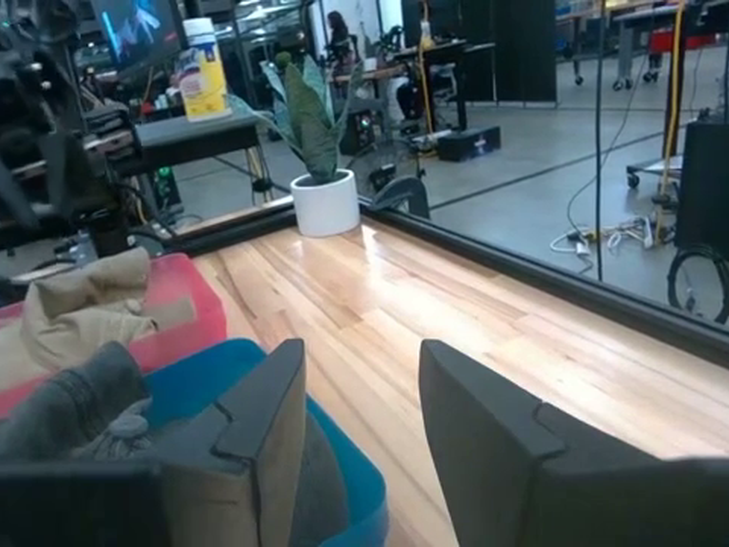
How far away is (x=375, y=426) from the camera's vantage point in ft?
1.121

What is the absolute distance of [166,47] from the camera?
0.960 m

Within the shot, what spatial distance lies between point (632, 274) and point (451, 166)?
2.129 metres

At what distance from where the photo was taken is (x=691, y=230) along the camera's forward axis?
81.80 inches

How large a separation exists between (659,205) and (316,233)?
7.973 feet

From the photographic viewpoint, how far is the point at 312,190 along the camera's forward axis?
68.2cm

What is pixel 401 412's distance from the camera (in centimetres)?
35.2

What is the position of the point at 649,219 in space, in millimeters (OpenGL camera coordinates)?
(1412, 268, -2582)

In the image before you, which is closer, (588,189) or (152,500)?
(152,500)

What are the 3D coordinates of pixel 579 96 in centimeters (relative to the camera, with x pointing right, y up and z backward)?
(219.7, 182.2, -527.6)

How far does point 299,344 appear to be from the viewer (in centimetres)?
10.1

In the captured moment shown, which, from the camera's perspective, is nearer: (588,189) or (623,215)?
(623,215)

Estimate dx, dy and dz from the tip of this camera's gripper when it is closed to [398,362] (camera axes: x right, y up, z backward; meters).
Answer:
(0.026, -0.053, -0.297)

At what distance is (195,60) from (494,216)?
2.218 metres

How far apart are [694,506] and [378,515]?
18.9 centimetres

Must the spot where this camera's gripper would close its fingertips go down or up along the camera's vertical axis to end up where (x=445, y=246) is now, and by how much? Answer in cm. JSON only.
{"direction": "up", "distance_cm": 5.1}

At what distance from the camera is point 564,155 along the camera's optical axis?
3847mm

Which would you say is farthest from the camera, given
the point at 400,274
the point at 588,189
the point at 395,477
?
the point at 588,189

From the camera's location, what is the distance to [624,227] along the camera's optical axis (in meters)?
2.550

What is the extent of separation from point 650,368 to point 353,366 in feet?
0.704

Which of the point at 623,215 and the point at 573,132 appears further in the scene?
the point at 573,132

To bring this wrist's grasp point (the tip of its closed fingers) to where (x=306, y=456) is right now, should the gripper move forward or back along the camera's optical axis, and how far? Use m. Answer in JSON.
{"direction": "forward", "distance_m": 0.136}

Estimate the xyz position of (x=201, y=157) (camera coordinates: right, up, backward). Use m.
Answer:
(-0.349, 0.248, -1.024)

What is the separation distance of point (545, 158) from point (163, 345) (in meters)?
3.913

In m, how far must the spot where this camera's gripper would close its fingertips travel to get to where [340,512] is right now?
0.156

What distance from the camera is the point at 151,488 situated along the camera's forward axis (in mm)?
33

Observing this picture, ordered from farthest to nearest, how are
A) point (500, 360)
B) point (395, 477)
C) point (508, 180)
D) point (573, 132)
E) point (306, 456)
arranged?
point (573, 132) → point (508, 180) → point (500, 360) → point (395, 477) → point (306, 456)
